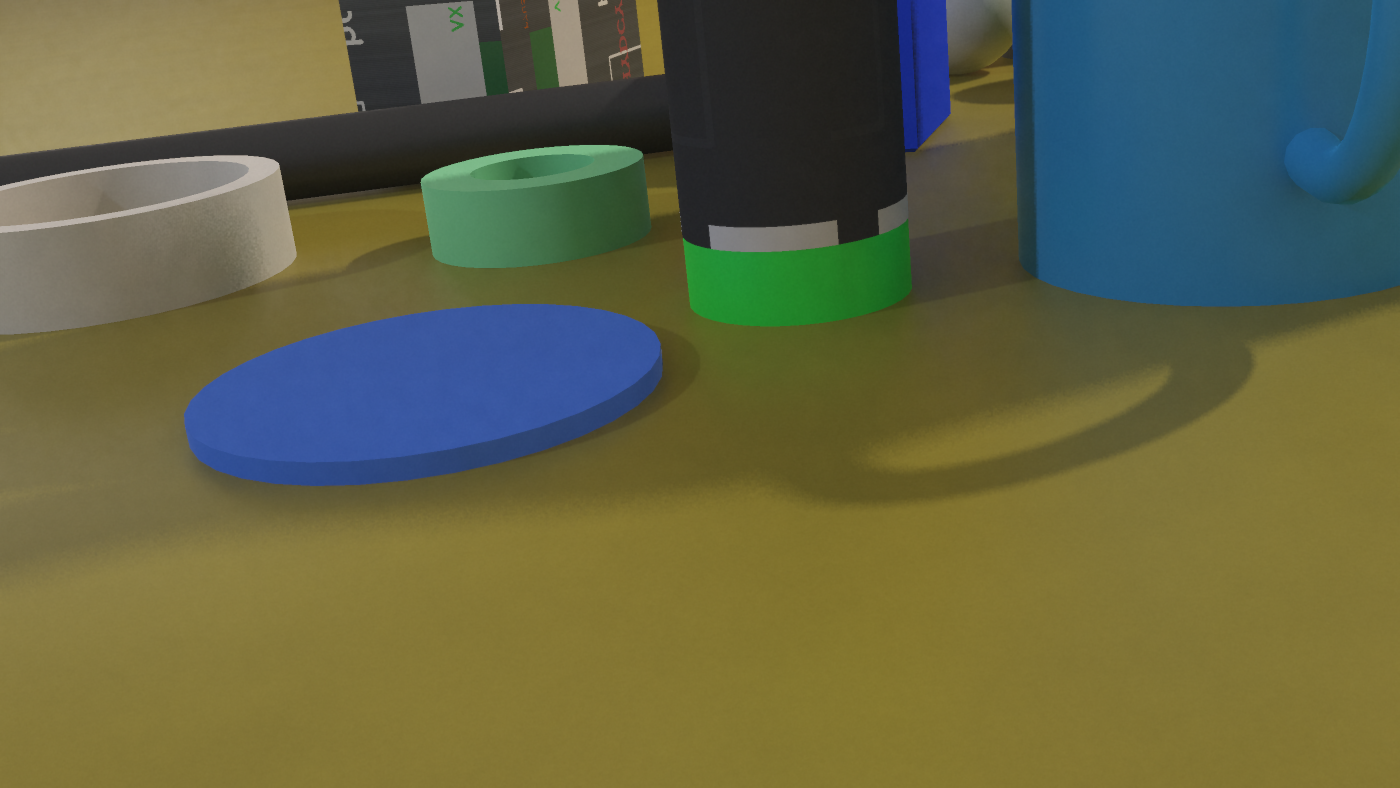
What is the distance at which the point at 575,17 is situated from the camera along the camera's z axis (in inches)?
21.90

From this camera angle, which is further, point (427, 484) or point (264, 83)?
point (264, 83)

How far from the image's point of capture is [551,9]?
1.760 ft

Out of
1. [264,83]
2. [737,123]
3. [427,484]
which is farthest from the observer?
[264,83]

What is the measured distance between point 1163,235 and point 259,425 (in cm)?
16.5

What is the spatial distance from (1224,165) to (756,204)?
0.277 feet

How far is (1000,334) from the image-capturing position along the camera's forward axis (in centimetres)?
26.5

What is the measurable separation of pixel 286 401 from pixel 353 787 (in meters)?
0.122

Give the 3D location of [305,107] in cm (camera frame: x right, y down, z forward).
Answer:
(-19.2, -14.0, 70.8)

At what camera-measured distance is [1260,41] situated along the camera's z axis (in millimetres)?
250

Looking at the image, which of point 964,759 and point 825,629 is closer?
point 964,759

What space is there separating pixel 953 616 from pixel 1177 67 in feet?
0.436

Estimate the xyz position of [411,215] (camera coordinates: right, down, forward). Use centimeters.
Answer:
(-8.5, -5.2, 42.6)

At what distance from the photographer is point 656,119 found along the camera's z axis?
46.6 cm

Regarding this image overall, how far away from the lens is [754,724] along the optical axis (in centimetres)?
15.1

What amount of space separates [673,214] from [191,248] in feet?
0.404

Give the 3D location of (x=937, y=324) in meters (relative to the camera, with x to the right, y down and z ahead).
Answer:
(0.045, -0.013, 0.274)

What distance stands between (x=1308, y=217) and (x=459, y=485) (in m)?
0.157

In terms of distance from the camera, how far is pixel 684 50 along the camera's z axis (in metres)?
0.274

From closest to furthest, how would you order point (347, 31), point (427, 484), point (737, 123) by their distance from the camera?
point (427, 484)
point (737, 123)
point (347, 31)

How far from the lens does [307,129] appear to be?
45.3 cm

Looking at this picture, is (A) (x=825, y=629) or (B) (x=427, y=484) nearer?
(A) (x=825, y=629)

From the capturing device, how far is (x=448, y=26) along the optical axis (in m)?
0.505
